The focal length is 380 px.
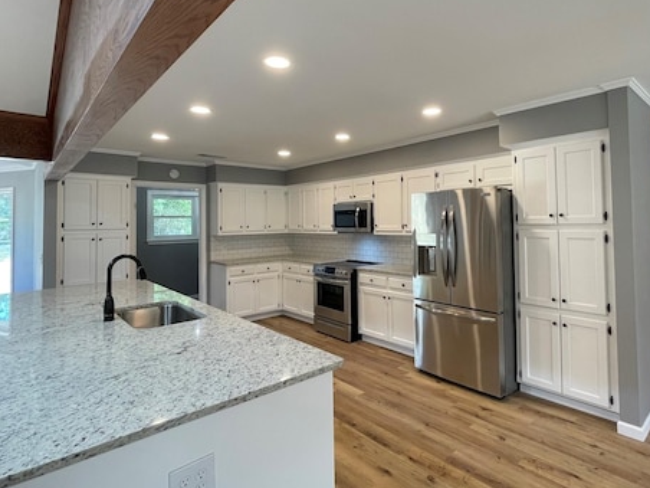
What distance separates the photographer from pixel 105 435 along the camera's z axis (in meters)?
1.08

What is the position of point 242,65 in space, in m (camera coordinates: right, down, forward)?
(-0.49, -1.10, 2.30)

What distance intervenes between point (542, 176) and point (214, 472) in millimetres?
2922

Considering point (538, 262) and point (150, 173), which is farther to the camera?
point (150, 173)

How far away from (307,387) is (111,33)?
1372 millimetres

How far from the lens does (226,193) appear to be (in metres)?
6.03

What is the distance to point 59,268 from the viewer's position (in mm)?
4875

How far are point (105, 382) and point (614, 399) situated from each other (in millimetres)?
3145

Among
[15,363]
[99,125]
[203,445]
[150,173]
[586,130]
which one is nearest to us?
[203,445]

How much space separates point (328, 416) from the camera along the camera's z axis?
1.50 meters

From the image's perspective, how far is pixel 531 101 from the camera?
110 inches

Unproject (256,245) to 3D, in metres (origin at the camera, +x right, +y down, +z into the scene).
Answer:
(-1.12, -0.01, 6.67)

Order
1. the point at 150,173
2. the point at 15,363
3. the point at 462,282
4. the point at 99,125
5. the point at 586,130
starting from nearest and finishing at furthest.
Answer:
the point at 15,363 < the point at 99,125 < the point at 586,130 < the point at 462,282 < the point at 150,173

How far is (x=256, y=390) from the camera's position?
1.29 m

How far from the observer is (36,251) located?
5.17m

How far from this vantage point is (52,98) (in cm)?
332

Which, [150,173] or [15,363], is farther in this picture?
[150,173]

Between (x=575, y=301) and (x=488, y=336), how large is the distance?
75cm

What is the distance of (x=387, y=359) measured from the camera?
168 inches

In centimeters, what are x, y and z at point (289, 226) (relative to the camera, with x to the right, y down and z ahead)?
(-56, -33, 663)

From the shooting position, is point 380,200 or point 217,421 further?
point 380,200

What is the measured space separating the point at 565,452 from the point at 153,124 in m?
4.28

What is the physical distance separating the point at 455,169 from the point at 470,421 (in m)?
2.35
